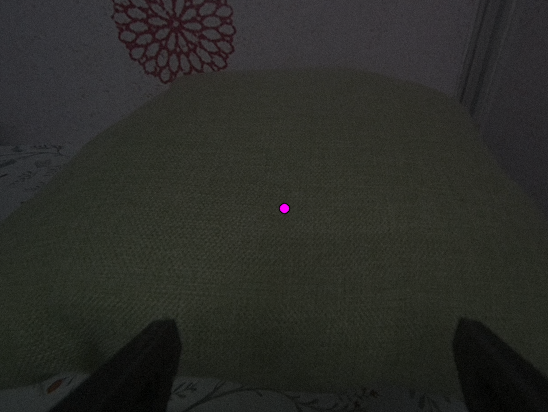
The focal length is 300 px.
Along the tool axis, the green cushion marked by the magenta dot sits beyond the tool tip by 7.6 cm.
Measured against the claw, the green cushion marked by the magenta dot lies left.
